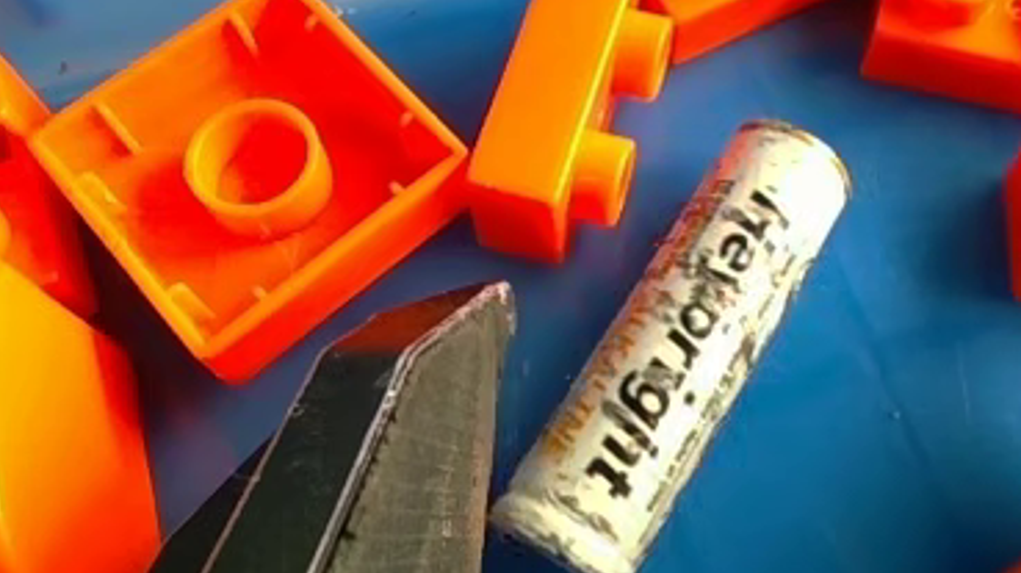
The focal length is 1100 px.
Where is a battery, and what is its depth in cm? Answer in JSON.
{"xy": [587, 496], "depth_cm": 9.8}
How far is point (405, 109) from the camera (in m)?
0.111
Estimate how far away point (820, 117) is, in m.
0.132
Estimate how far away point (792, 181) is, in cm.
11.4
